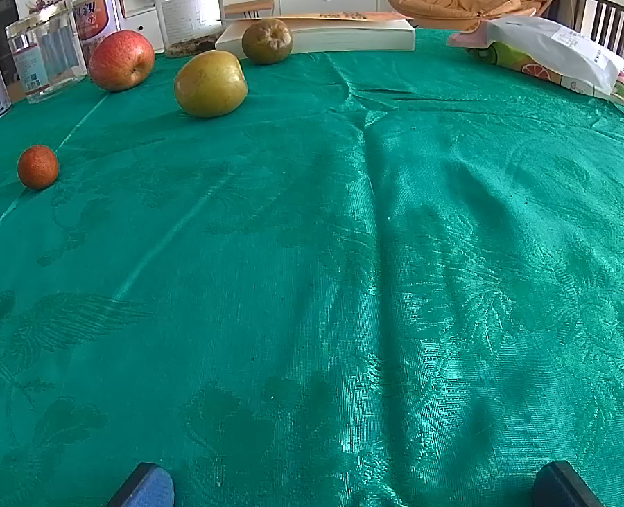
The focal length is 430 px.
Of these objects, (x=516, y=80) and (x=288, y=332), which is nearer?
(x=288, y=332)

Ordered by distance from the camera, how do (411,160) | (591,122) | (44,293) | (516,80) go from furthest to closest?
(516,80)
(591,122)
(411,160)
(44,293)

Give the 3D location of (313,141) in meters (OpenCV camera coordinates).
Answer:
(0.000, -0.067, 0.250)

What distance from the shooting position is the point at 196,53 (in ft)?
1.592

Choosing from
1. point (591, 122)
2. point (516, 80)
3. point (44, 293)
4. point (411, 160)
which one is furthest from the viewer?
point (516, 80)

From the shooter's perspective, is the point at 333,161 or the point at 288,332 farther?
the point at 333,161

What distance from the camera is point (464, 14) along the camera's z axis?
147.5 centimetres

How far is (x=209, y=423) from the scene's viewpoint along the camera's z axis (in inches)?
4.74

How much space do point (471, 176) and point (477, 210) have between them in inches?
1.23

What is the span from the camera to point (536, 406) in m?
0.114

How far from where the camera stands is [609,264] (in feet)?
0.525

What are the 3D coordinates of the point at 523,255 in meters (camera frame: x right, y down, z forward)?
(0.089, -0.002, 0.166)

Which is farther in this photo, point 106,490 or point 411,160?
point 411,160

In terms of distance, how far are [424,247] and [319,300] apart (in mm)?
51

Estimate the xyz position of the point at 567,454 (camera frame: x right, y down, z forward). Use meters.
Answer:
(0.076, 0.057, 0.100)

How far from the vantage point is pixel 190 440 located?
0.116 meters

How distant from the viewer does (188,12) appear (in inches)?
17.56

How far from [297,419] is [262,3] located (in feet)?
9.057

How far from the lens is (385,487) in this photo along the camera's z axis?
10.0cm

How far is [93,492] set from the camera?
104 mm

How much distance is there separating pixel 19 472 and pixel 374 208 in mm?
182

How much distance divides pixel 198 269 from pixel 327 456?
0.318 feet

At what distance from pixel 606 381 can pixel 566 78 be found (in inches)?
13.02
